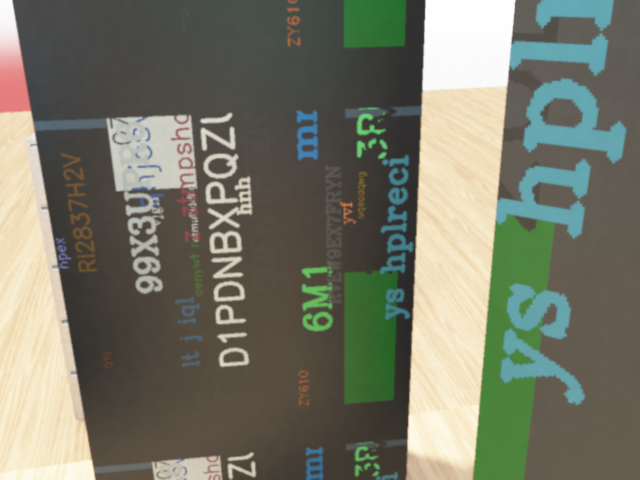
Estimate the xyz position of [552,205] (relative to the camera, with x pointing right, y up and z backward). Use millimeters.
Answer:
(34, 5, -102)

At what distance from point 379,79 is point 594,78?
0.280 feet

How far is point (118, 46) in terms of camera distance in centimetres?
16.4

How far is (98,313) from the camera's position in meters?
0.189

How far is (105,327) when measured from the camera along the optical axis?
7.50 inches

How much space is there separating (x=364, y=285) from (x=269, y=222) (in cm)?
3.3

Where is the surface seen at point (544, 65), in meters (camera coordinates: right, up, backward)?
(0.031, 0.024, -0.096)

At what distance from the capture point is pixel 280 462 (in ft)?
0.705

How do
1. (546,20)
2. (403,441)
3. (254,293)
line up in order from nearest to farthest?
(546,20) < (254,293) < (403,441)

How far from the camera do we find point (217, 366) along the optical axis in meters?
0.199

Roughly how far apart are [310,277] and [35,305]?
186.1cm

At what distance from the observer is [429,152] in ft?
10.670

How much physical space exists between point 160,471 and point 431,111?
4.020m

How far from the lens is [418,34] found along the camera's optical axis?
17.1 centimetres

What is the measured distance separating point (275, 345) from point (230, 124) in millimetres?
65

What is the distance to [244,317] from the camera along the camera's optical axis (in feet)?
0.638

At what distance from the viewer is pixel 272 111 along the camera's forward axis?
0.174 meters

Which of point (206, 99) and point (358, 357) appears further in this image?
point (358, 357)

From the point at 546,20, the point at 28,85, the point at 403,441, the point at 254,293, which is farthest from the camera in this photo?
the point at 403,441

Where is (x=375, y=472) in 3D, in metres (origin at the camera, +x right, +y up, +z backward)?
(0.018, -0.074, -0.221)

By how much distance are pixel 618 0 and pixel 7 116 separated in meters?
4.509
